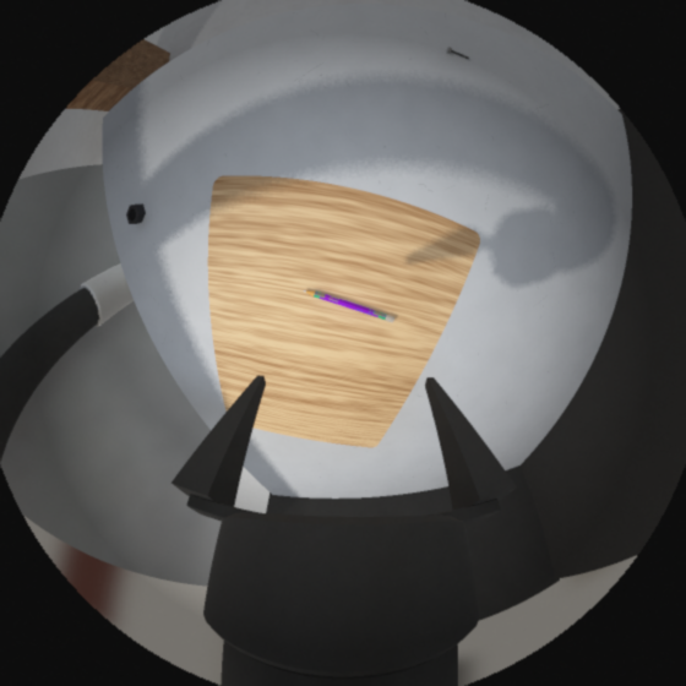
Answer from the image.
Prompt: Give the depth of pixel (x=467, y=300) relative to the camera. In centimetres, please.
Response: 23.9 cm

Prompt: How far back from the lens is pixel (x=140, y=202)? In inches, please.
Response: 6.5 in

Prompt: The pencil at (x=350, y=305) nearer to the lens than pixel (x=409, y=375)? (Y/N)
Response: Y

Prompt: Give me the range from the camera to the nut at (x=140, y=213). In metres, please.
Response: 0.164 m

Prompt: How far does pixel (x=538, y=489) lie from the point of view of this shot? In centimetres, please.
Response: 42.0 cm

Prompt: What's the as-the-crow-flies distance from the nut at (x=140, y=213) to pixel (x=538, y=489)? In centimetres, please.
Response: 110.9 cm

